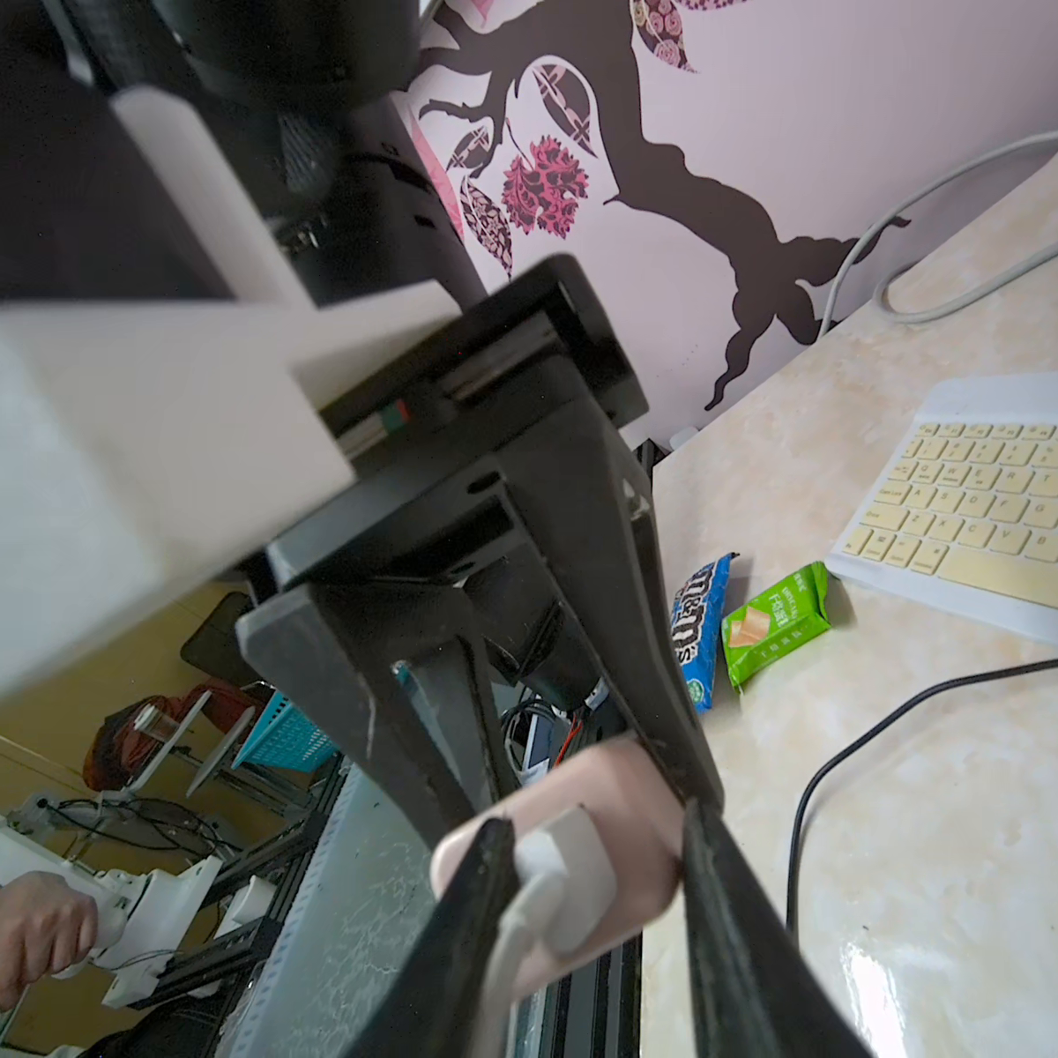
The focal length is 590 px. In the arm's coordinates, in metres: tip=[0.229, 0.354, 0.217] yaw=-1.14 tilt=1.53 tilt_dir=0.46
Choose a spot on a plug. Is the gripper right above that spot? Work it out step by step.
Plug: pixel (574, 875)
Going straight down, the gripper lands: below the image
Gap right in the image ≈ -0.002 m
Gap up in the image ≈ -0.006 m, after correcting for the viewing angle (in raw pixels, the point is above the landing spot)
Image right, in the arm's axes = (cos(yaw), sin(yaw)) = (cos(-1.14), sin(-1.14)) = (0.418, -0.909)
Image up, in the arm's axes = (-sin(yaw), cos(yaw)) = (0.909, 0.418)
Move = gap right × image right + gap up × image up = -0.002 × (0.418, -0.909) + (-0.006) × (0.909, 0.418) = (-0.006, -0.001) m
Goal = tip + move = (0.229, 0.354) + (-0.006, -0.001) = (0.223, 0.353) m
Distance to move = √((-0.006)² + (-0.001)²) = 0.006 m
Lined up (within 0.02 m)? 0.006 < 0.02, so yes
